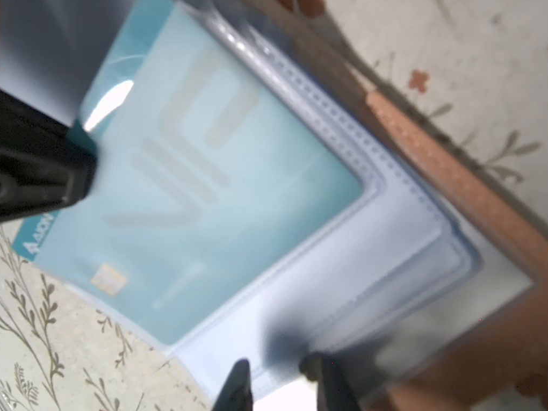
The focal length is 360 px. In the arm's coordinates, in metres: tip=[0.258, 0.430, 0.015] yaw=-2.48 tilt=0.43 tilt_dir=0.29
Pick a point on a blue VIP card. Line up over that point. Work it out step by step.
Blue VIP card: at (218, 186)
Going straight down, the gripper lands at: (294, 379)
Offset right in the picture ≈ -0.016 m
Offset up in the picture ≈ 0.051 m
Picture right, in the arm's axes = (cos(yaw), sin(yaw)) = (cos(-2.48), sin(-2.48)) = (-0.789, -0.614)
Picture up, in the arm's axes = (-sin(yaw), cos(yaw)) = (0.614, -0.789)
Move = offset right × picture right + offset up × picture up = -0.016 × (-0.789, -0.614) + 0.051 × (0.614, -0.789) = (0.044, -0.030) m
New position = tip + move = (0.258, 0.430) + (0.044, -0.030) = (0.302, 0.400) m
Distance to move = √(0.044² + (-0.030)²) = 0.053 m
Lined up to begin with (within 0.02 m)? 0.053 ≥ 0.02, so no
